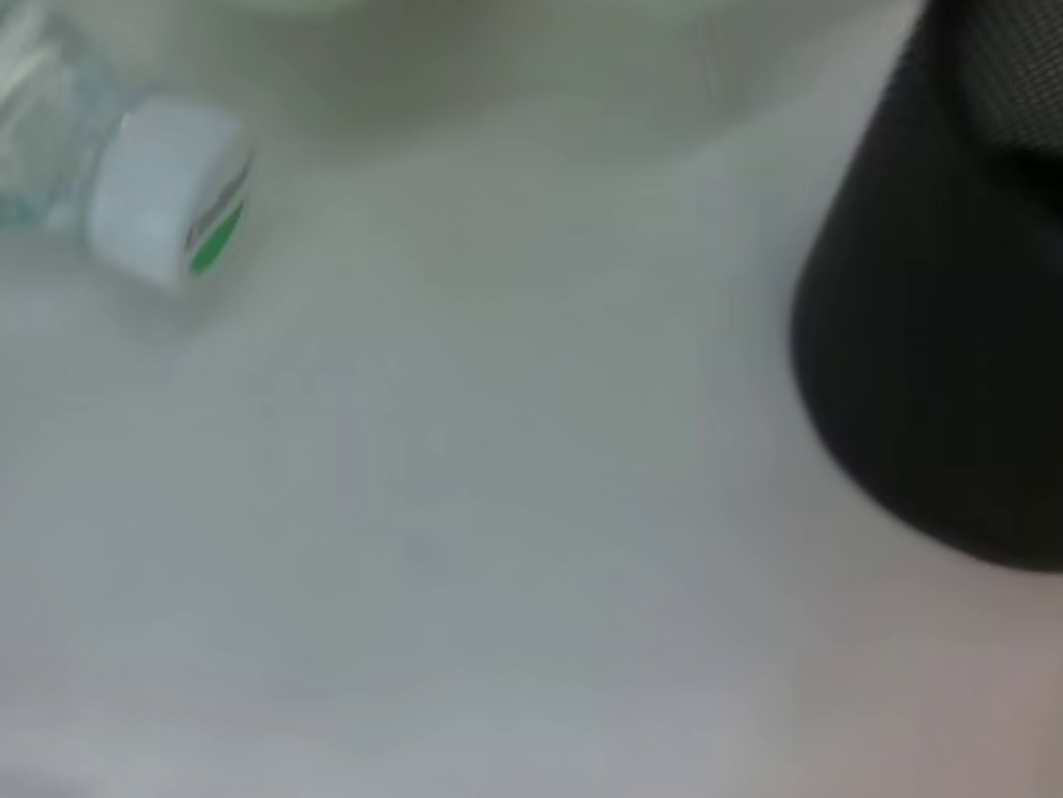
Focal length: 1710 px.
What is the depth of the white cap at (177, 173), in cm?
29.7
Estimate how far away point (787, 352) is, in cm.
30.9
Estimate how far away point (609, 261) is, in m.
0.32
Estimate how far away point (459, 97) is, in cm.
33.7
